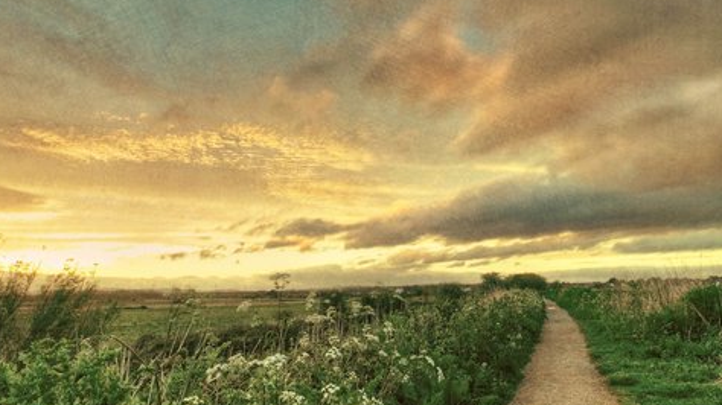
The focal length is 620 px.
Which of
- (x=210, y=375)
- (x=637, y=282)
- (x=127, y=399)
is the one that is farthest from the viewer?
(x=637, y=282)

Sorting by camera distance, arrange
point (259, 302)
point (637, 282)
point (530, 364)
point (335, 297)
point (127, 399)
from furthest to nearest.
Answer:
point (637, 282)
point (530, 364)
point (335, 297)
point (259, 302)
point (127, 399)

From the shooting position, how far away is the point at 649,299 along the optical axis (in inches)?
776

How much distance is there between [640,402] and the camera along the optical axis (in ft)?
35.5

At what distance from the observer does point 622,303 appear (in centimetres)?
2284

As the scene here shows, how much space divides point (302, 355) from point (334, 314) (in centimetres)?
310

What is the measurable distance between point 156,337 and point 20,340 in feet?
8.38

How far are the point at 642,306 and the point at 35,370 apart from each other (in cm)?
1980

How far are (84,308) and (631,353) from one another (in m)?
13.3

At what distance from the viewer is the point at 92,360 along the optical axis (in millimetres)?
3439

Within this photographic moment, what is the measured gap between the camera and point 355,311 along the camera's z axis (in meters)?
8.74

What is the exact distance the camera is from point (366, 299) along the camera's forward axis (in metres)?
12.8

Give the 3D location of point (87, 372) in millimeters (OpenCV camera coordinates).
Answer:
(-1435, 891, 3372)

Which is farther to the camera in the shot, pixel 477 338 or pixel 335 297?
pixel 477 338

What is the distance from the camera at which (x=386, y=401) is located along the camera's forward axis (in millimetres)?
7449

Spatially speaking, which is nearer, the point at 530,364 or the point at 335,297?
the point at 335,297

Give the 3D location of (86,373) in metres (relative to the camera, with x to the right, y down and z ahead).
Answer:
(-1.46, 0.91, 3.40)

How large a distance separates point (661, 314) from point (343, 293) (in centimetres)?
1037

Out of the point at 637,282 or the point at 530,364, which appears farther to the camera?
the point at 637,282

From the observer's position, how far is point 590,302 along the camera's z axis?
3496cm

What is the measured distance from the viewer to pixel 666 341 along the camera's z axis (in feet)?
49.6

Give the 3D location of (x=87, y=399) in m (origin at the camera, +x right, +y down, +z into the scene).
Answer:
(-1.47, 1.06, 3.46)

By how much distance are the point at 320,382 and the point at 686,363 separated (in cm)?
999
